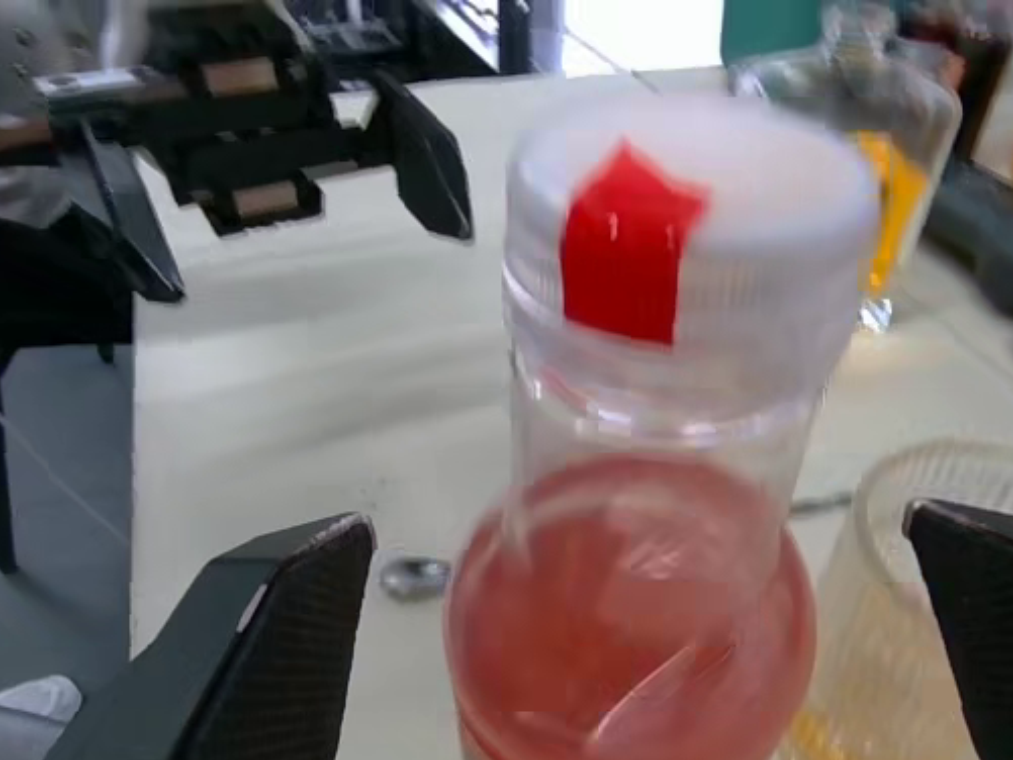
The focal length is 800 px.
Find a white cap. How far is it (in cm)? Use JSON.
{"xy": [698, 203], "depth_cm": 6.3}
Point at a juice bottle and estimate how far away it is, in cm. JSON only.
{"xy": [690, 247], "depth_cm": 6.0}
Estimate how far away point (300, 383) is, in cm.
35.6
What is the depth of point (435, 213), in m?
0.252
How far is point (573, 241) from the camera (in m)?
0.062
